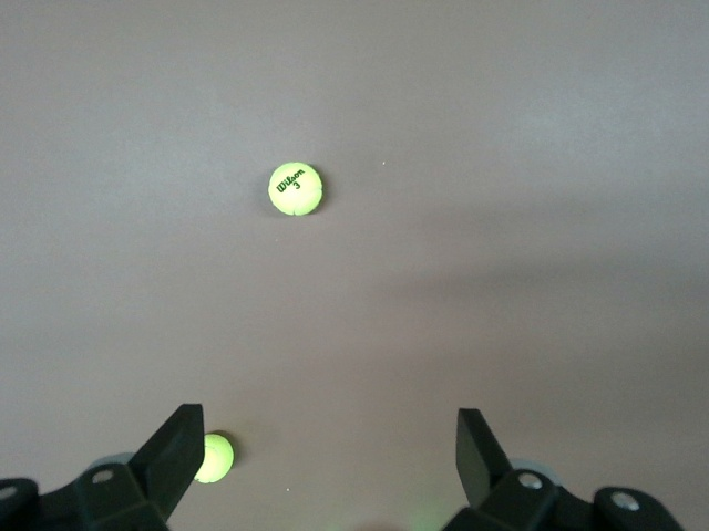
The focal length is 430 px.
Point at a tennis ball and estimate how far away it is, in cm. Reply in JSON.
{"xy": [296, 185], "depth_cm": 53.3}
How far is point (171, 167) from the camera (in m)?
0.586
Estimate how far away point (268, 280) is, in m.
0.618
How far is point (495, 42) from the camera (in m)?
0.557
